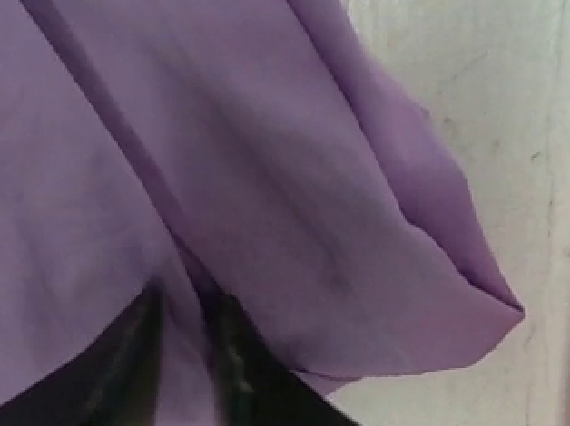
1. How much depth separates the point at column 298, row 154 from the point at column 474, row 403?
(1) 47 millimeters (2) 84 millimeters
(1)
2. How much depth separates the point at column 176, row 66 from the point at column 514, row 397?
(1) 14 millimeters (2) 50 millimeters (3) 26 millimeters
(2)
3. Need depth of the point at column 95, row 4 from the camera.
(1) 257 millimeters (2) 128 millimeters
(2)
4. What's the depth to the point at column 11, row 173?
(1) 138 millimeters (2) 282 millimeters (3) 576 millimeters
(1)
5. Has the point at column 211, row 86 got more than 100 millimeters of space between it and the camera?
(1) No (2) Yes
(2)
